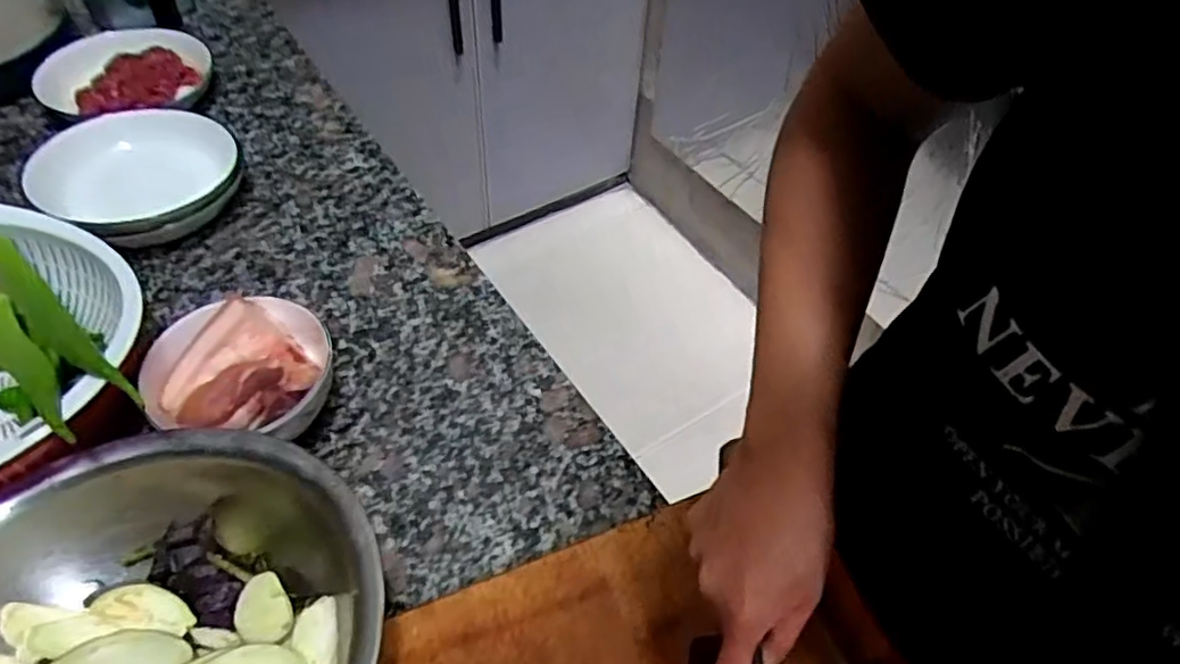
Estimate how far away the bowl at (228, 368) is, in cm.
51.7
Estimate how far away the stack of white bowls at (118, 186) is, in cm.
66.4
